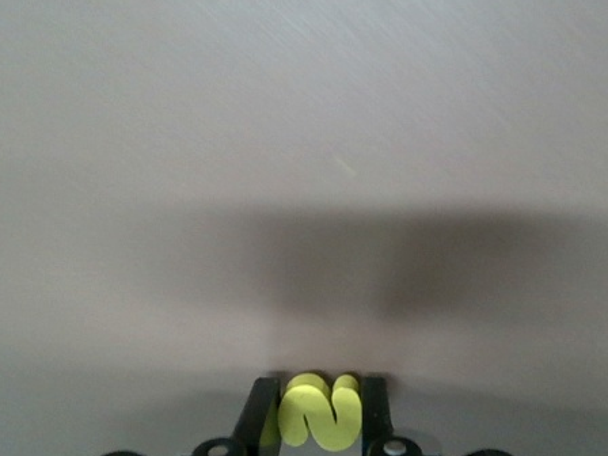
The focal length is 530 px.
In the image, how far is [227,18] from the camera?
0.486ft

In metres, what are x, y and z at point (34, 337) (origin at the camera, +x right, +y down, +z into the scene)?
(-0.086, 0.035, 0.177)

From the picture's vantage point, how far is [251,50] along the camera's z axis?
5.86 inches

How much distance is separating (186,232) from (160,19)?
0.203ft

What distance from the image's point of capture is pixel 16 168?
167 millimetres

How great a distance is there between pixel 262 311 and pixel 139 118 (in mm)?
68

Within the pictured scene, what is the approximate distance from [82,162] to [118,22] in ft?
0.140

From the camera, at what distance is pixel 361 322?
0.521 ft

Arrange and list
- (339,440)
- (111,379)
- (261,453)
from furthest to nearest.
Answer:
1. (111,379)
2. (339,440)
3. (261,453)

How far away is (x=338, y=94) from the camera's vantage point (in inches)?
5.79

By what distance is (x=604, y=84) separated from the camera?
0.442 ft

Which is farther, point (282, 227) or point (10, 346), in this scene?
point (10, 346)

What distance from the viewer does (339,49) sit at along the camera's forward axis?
145 millimetres

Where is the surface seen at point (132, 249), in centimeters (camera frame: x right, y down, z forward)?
(-5.2, 0.6, 16.6)

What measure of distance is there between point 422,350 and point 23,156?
0.134m

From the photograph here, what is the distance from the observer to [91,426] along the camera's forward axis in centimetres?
18.0

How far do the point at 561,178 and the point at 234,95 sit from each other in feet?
0.314

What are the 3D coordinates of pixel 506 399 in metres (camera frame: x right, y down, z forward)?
(0.062, 0.052, 0.156)

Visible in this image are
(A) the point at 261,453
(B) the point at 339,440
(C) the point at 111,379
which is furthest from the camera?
(C) the point at 111,379

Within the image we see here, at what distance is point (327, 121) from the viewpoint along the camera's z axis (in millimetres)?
149

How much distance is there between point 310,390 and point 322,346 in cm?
1.4

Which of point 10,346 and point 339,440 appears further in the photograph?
point 10,346

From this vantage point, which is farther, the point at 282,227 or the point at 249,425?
the point at 282,227
